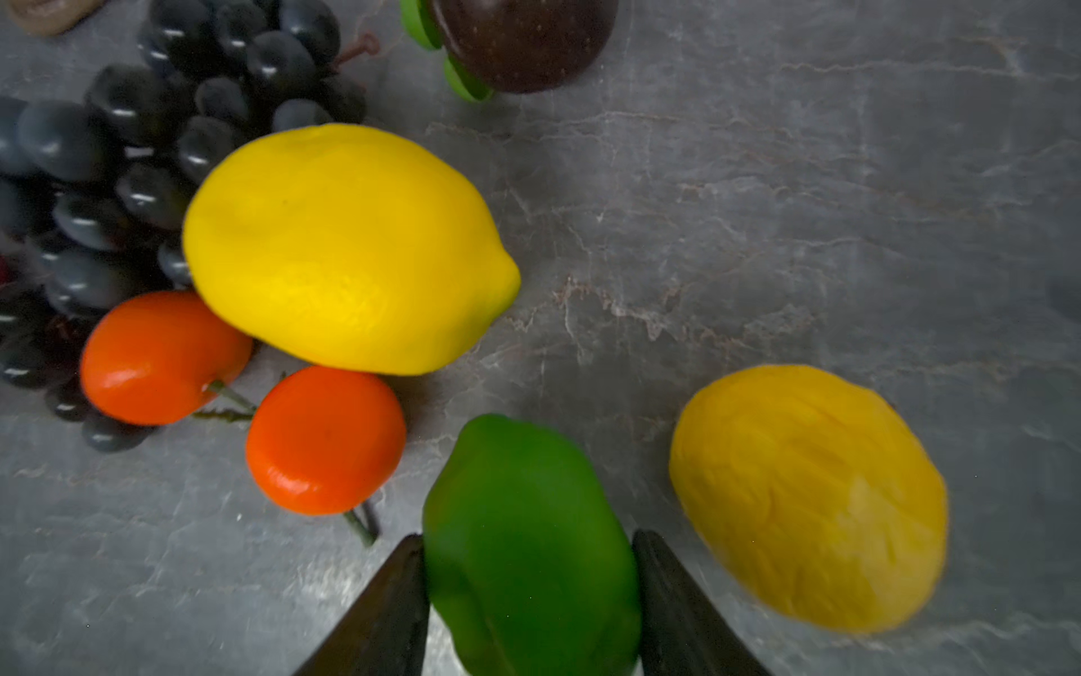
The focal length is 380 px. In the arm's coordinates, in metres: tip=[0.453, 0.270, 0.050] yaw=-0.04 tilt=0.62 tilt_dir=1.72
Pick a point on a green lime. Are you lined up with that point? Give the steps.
Green lime: at (530, 561)
Spot straight below the gripper: (523, 551)
Offset right in the image ≈ 0.004 m
Offset up in the image ≈ 0.005 m, ignoring height (the point only appears below the landing spot because of the viewpoint)
Image right, in the arm's axes = (cos(yaw), sin(yaw)) = (cos(-0.04), sin(-0.04)) = (0.999, -0.040)
Image up, in the arm's axes = (-sin(yaw), cos(yaw)) = (0.040, 0.999)
Move = offset right × image right + offset up × image up = 0.004 × (0.999, -0.040) + 0.005 × (0.040, 0.999) = (0.004, 0.005) m
Goal = tip + move = (0.453, 0.270) + (0.004, 0.005) = (0.457, 0.275) m
Distance to move = √(0.004² + 0.005²) = 0.006 m
Lined up (within 0.02 m)? 0.006 < 0.02, so yes
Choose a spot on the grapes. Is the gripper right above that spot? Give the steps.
Grapes: at (147, 116)
Spot straight below the gripper: (523, 551)
Offset right in the image ≈ -0.095 m
Offset up in the image ≈ 0.103 m
Image right, in the arm's axes = (cos(yaw), sin(yaw)) = (cos(-0.04), sin(-0.04)) = (0.999, -0.040)
Image up, in the arm's axes = (-sin(yaw), cos(yaw)) = (0.040, 0.999)
Move = offset right × image right + offset up × image up = -0.095 × (0.999, -0.040) + 0.103 × (0.040, 0.999) = (-0.091, 0.107) m
Goal = tip + move = (0.453, 0.270) + (-0.091, 0.107) = (0.362, 0.377) m
Distance to move = √((-0.091)² + 0.107²) = 0.140 m
Lined up (within 0.02 m)? 0.140 ≥ 0.02, so no
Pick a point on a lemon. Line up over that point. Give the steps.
Lemon: at (344, 246)
Spot straight below the gripper: (523, 551)
Offset right in the image ≈ -0.037 m
Offset up in the image ≈ 0.067 m
Image right, in the arm's axes = (cos(yaw), sin(yaw)) = (cos(-0.04), sin(-0.04)) = (0.999, -0.040)
Image up, in the arm's axes = (-sin(yaw), cos(yaw)) = (0.040, 0.999)
Move = offset right × image right + offset up × image up = -0.037 × (0.999, -0.040) + 0.067 × (0.040, 0.999) = (-0.034, 0.068) m
Goal = tip + move = (0.453, 0.270) + (-0.034, 0.068) = (0.419, 0.338) m
Distance to move = √((-0.034)² + 0.068²) = 0.076 m
Lined up already (within 0.02 m)? 0.076 ≥ 0.02, so no
